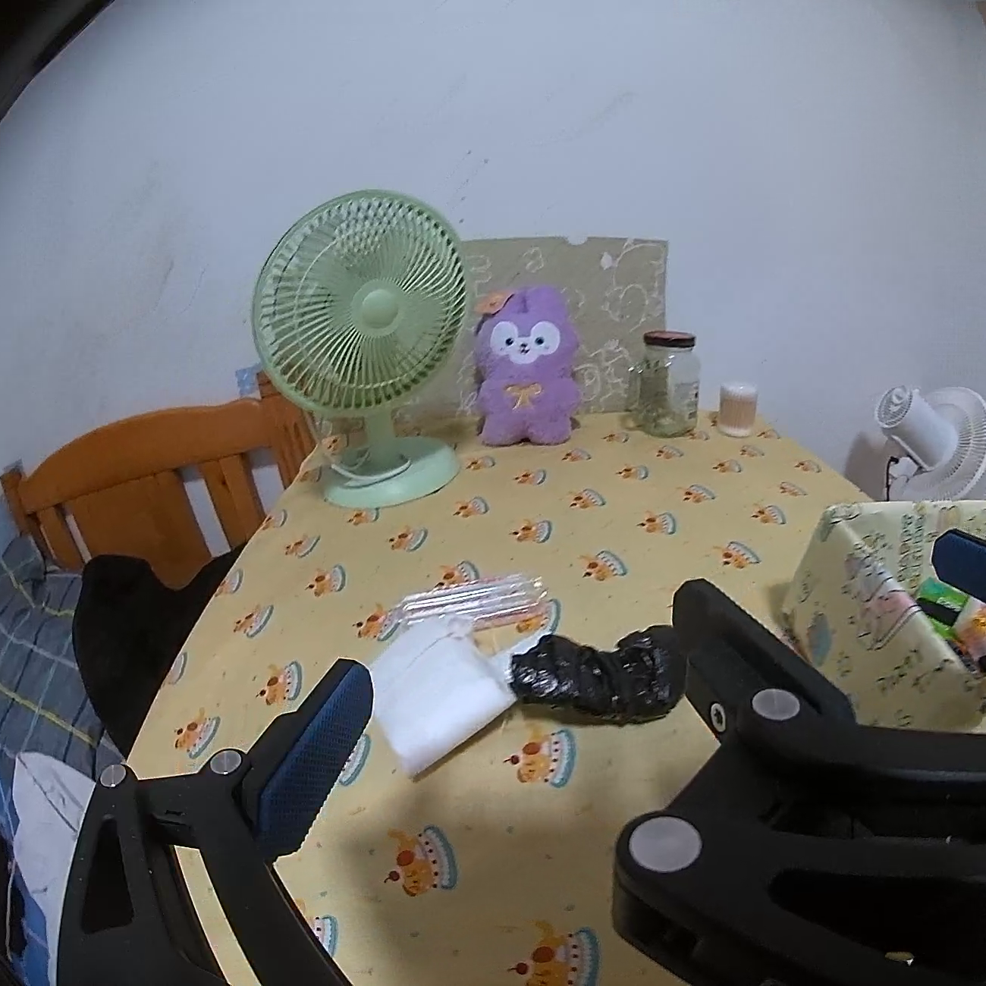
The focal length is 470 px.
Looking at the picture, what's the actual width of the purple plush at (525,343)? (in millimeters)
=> 126mm wide.
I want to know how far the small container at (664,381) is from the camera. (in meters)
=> The small container at (664,381) sits about 0.595m away.
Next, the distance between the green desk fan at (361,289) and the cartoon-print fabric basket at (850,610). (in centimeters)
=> They're about 43.0cm apart.
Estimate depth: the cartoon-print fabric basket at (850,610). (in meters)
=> Roughly 0.219m.
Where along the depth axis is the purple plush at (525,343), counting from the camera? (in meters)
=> Depth: 0.572m.
